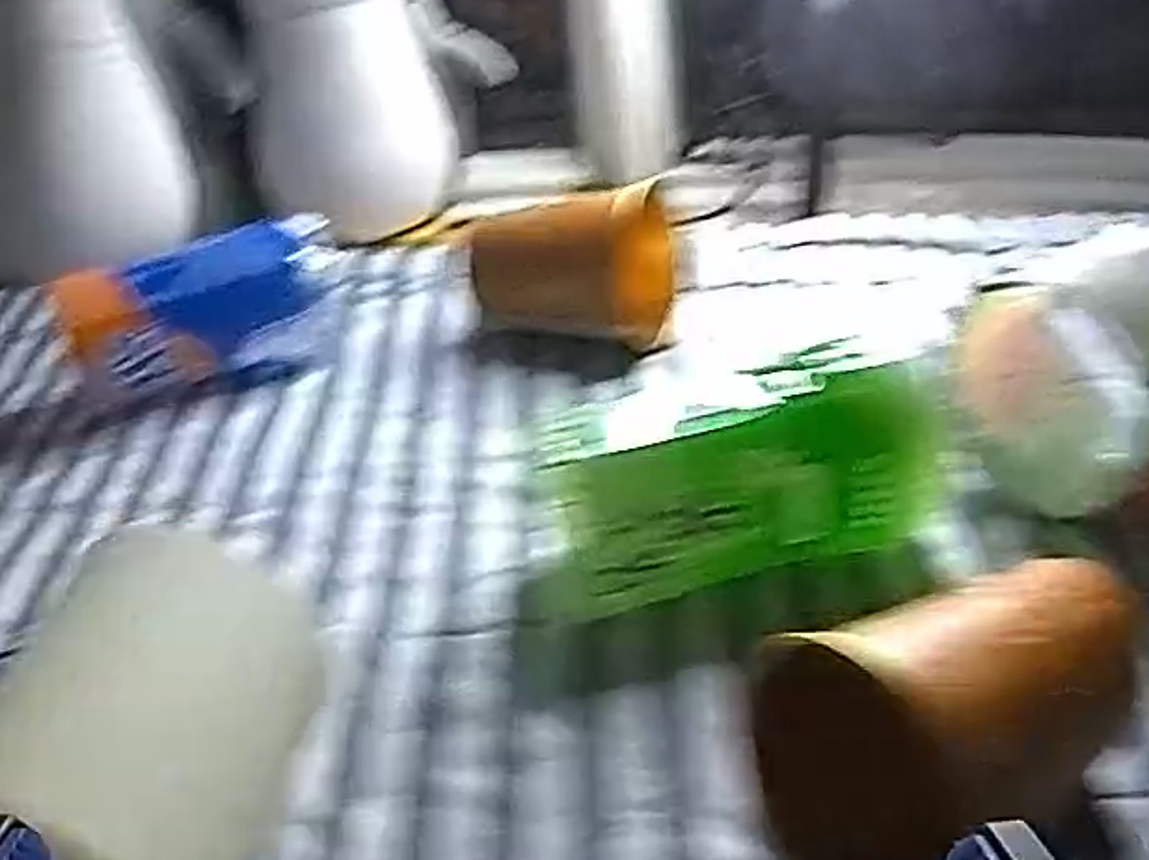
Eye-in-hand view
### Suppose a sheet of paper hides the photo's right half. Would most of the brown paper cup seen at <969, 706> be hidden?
yes

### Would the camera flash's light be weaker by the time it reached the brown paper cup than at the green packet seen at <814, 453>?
no

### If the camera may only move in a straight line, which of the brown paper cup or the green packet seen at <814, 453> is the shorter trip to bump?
the brown paper cup

